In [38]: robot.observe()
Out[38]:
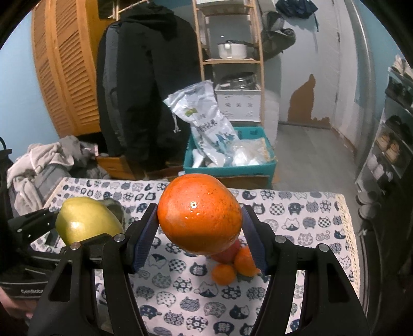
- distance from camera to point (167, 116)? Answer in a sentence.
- Along the camera's viewing axis, point (167, 116) is 66.0 centimeters out.
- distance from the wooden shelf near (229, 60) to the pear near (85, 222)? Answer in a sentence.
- Going straight from the wooden shelf near (229, 60) to the pear near (85, 222) covers 77.9 centimeters.
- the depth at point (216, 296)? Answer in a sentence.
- In this image, the depth of point (216, 296) is roughly 24.7 centimeters.
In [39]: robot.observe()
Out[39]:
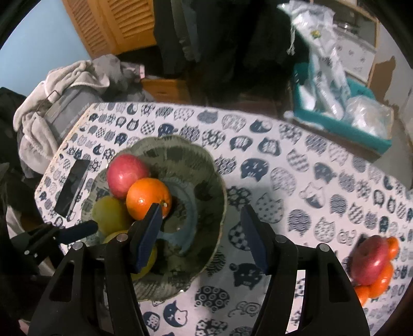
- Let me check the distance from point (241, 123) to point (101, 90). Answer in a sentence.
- The Euclidean distance from point (241, 123) to point (101, 90) measures 54.6 centimeters.
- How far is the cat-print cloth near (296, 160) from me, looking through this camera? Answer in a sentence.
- The camera depth at the cat-print cloth near (296, 160) is 21.0 centimeters.
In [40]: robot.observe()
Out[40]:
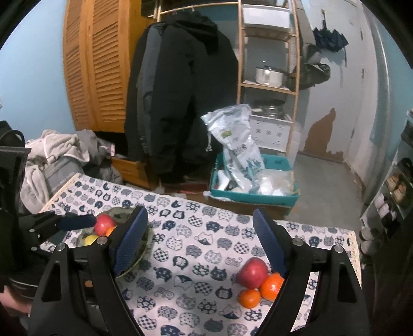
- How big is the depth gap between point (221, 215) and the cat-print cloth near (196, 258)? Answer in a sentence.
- The depth of point (221, 215) exceeds that of the cat-print cloth near (196, 258) by 9.6 centimeters.
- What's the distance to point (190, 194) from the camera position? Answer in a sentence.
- The distance between the lens and point (190, 194) is 84.1 centimeters.
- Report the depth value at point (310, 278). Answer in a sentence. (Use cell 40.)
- In camera coordinates, point (310, 278) has a depth of 25.8 centimeters.
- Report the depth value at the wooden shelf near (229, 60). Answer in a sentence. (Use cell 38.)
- Seen from the camera, the wooden shelf near (229, 60) lies at a depth of 61.4 centimeters.
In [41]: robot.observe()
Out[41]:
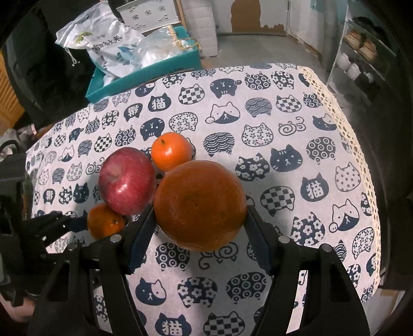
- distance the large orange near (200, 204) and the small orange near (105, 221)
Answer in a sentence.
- The straight-line distance between the large orange near (200, 204) and the small orange near (105, 221) is 12.2 centimeters.
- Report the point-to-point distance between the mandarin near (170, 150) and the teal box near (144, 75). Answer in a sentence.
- distance from the mandarin near (170, 150) to the teal box near (144, 75) is roughly 31.4 centimeters
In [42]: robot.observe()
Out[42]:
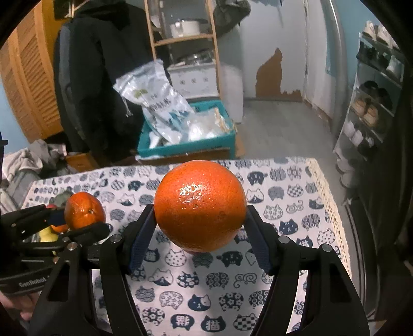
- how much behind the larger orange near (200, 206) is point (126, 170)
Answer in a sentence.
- The range offset of point (126, 170) beyond the larger orange near (200, 206) is 33.0 centimeters.
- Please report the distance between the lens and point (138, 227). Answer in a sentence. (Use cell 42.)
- Measured from the camera, point (138, 227) is 8.3 centimeters away.
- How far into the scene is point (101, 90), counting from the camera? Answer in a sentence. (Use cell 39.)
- The estimated depth of point (101, 90) from the camera is 48.0 centimeters.
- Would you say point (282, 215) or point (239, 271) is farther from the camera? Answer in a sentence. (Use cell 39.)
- Of point (282, 215) and point (239, 271), the one farther from the camera is point (282, 215).
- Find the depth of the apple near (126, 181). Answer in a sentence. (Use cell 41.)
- By my estimate, the apple near (126, 181) is 14.0 centimeters from the camera.
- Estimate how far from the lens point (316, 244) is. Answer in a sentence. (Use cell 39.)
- Measured from the camera, point (316, 244) is 15.7 centimeters away.
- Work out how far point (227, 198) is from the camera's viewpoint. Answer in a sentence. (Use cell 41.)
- Relative to the camera, point (227, 198) sits at a depth of 9.2 centimeters.
